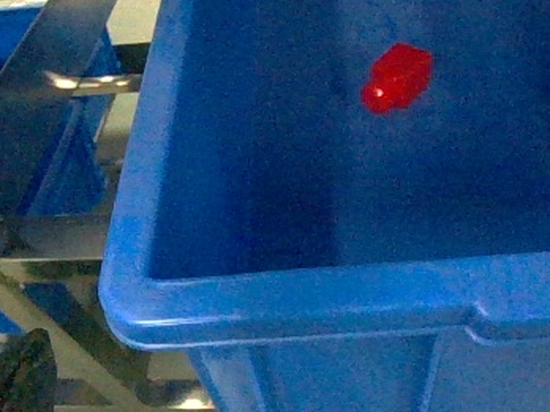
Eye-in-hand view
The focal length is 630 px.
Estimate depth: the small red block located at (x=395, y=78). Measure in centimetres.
50 cm
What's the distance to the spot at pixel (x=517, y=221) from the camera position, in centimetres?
43 cm
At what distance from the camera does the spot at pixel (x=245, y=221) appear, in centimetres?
43 cm
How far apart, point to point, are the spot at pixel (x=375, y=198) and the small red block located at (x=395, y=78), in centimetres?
11 cm
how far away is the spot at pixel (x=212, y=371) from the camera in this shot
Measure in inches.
10 in
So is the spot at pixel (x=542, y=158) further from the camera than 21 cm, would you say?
yep
